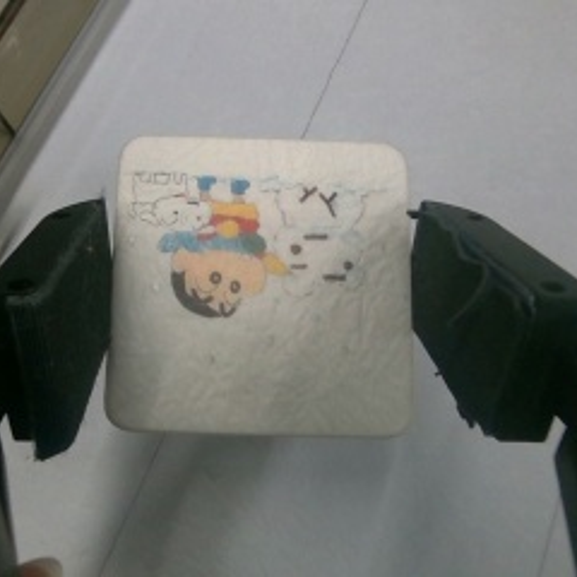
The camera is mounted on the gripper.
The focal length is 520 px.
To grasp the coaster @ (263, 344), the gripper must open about 6.0 centimeters.
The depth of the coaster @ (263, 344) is 10.3 centimeters.
